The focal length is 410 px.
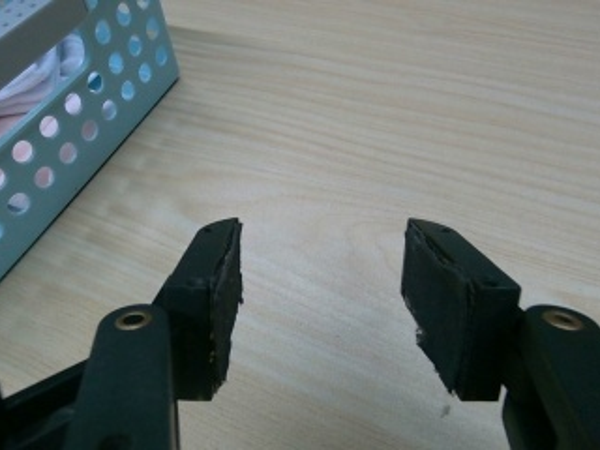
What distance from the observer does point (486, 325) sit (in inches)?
2.82

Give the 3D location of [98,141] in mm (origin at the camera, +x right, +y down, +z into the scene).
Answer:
(-96, -40, 191)

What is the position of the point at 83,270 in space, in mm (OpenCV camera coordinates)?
(-92, 19, 169)

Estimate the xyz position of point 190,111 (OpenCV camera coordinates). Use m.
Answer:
(-0.060, -0.063, 0.223)

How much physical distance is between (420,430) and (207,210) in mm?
120

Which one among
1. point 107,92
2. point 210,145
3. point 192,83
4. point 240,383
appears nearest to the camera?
point 240,383

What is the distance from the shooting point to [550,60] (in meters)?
0.23

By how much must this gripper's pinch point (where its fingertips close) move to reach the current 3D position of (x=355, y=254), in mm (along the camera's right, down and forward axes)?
(17, 5, 56)

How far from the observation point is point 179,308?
7.1cm

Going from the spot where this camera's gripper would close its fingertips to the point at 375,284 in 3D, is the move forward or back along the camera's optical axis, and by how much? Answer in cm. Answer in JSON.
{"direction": "forward", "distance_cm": 4.8}

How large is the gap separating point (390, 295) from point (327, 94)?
0.12 metres

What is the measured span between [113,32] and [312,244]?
5.05 inches

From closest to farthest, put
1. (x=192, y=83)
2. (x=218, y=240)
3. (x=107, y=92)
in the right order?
(x=218, y=240) < (x=107, y=92) < (x=192, y=83)

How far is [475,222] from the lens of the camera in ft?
0.57

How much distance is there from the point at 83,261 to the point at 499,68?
237 mm

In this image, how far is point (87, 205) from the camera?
0.19 meters

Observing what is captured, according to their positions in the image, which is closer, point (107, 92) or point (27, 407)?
point (27, 407)

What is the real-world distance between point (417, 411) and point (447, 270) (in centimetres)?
7.7

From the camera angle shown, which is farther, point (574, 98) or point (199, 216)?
point (574, 98)

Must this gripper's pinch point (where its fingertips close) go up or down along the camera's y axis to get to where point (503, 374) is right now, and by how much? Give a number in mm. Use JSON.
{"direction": "down", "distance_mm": 20}

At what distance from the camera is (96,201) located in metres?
0.19

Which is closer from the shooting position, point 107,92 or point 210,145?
point 107,92

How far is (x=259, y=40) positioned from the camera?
0.26m

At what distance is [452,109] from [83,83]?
0.581ft

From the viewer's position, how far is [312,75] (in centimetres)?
23.5

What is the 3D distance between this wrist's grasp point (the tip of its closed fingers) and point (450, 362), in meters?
0.05

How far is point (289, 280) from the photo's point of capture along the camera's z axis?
0.16 metres
